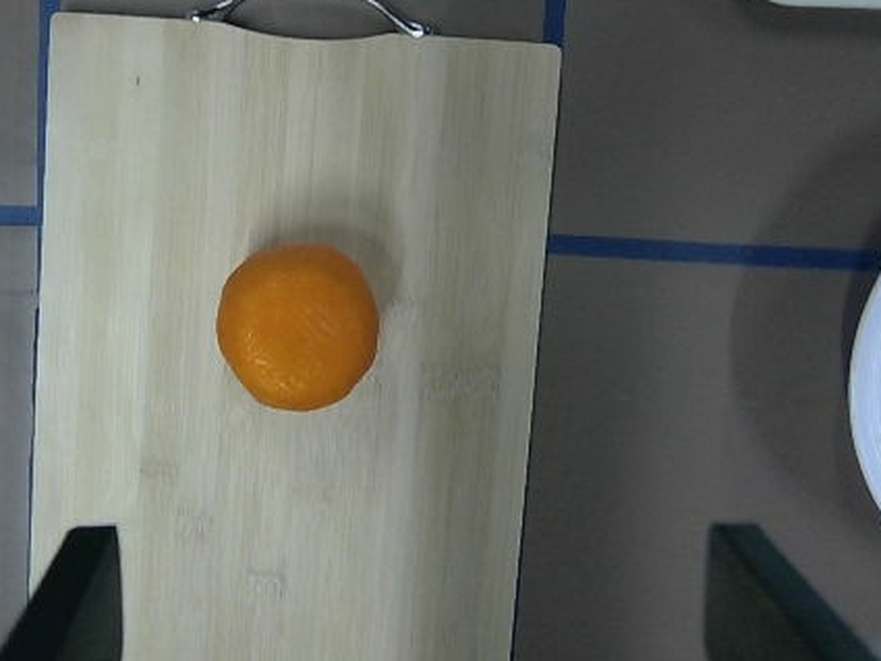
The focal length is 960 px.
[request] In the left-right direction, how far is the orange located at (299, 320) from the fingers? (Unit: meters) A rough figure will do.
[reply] 0.03 meters to the left.
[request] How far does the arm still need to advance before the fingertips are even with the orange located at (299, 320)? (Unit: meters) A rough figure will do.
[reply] Around 0.23 meters.
